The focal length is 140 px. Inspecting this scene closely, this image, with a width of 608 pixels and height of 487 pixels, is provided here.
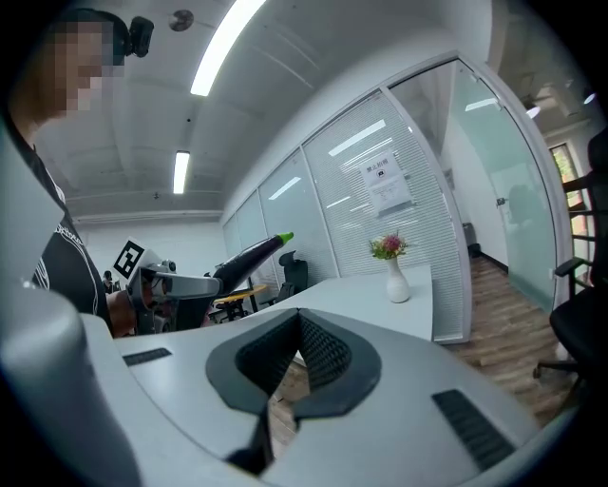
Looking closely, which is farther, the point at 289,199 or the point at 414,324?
the point at 289,199

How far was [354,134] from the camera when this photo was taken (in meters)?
1.195

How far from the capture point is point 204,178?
3.311 meters

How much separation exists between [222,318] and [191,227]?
2631 millimetres

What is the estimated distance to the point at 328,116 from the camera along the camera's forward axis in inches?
52.84

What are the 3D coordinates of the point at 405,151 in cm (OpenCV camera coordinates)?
(84.0, -73.7, 92.7)

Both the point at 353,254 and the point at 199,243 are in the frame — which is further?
the point at 199,243

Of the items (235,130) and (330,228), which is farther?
(235,130)

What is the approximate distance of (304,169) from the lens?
5.533 ft

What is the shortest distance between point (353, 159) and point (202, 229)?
4251 mm

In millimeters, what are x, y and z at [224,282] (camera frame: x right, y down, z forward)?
(-123, 64, 204)

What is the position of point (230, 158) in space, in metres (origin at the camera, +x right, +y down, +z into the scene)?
(-1.774, -2.012, 3.002)

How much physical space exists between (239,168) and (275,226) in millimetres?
1887

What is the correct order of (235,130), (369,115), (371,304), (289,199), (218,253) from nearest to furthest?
(371,304) → (369,115) → (289,199) → (235,130) → (218,253)

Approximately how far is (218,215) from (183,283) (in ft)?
14.753

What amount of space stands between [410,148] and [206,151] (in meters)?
3.680

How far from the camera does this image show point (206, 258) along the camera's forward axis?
3.604 meters

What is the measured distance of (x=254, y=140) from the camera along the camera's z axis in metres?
2.428

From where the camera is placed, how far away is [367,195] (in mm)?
1209

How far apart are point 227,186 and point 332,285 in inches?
145.71

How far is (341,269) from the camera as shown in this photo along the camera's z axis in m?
1.457

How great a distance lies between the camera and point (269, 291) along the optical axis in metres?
2.499

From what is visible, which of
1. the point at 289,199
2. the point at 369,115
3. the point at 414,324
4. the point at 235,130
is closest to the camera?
the point at 414,324
